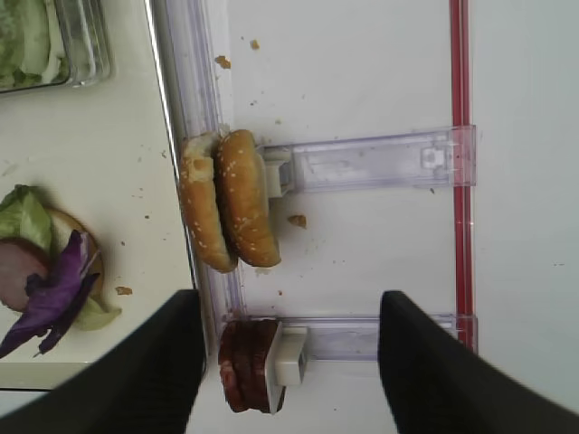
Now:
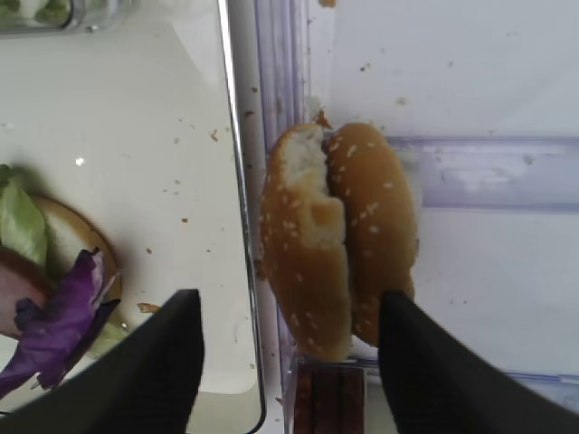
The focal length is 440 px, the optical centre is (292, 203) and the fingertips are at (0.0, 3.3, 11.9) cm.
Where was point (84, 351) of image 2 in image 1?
[73, 318]
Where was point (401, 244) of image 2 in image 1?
[249, 182]
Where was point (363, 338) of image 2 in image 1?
[244, 258]
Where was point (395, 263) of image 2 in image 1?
[246, 195]
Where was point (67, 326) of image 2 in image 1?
[61, 290]
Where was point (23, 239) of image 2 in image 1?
[34, 231]
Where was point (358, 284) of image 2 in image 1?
[229, 211]
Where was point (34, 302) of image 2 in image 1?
[40, 275]
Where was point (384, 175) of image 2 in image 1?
[240, 147]
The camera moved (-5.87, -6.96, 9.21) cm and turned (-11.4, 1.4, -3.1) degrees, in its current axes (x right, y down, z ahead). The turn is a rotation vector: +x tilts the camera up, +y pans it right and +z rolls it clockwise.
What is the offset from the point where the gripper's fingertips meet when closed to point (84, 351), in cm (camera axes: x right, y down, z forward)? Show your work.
Match in image 1: (73, 318)
Lens distortion: small
Corrected for the turn = (73, 318) rotated by (11.4, -1.4, 3.1) degrees = (62, 217)
Parallax in y = 217 - 351 = -134 px
Pixels from centre = 217 - 203 = 14 px
Depth = (focal length · move down - pixels from centre · move ahead) / parallax = (440 · (-6.96) - 14 · 9.21) / (-134) = (-3062.4 - 128.94) / (-134) = -3191.34 / (-134) = 23.8 cm
Right of the camera ≈ -11.1 cm
Down from the camera ≈ 7.9 cm
Offset = (right, down, depth) - fingertips = (-11.1, 7.9, 23.8) - (0.0, 3.3, 11.9) = (-11.1, 4.6, 11.9) cm
Between the fingers? no
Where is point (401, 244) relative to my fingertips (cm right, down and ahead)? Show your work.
Match in image 1: (249, 182)
Lens distortion: small
Corrected for the turn = (249, 182) rotated by (11.4, -1.4, 3.1) degrees = (240, 89)
Parallax in x = 240 - 401 = -161 px
Pixels from centre = 240 - 292 = -52 px
Depth = (focal length · move right - pixels from centre · move ahead) / parallax = (440 · (-5.87) - (-52) · 9.21) / (-161) = (-2582.8 - (-478.92)) / (-161) = -2103.88 / (-161) = 13.1 cm
Right of the camera = (x - centre x) · depth / focal length = (401 - 292) · 13.1 / 440 = 3.2 cm
Down from the camera = (y - centre y) · depth / focal length = (244 - 203) · 13.1 / 440 = 1.2 cm
Offset = (right, down, depth) - fingertips = (3.2, 1.2, 13.1) - (0.0, 3.3, 11.9) = (3.2, -2.1, 1.2) cm
Between the fingers? no
